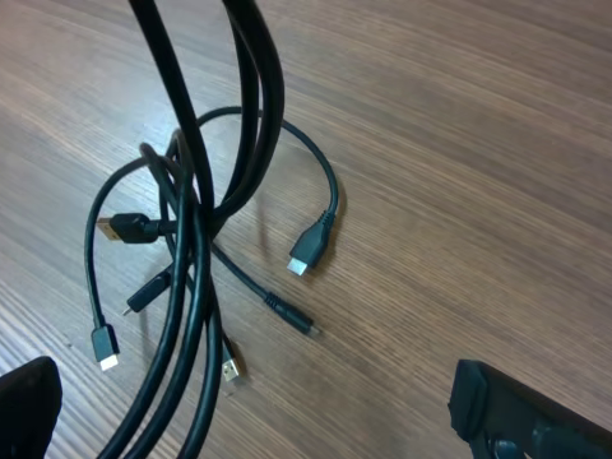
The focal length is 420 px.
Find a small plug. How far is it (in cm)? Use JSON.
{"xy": [313, 241], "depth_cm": 30.4}
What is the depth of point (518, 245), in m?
0.28
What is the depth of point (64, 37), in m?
0.41
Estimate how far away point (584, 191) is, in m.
0.28
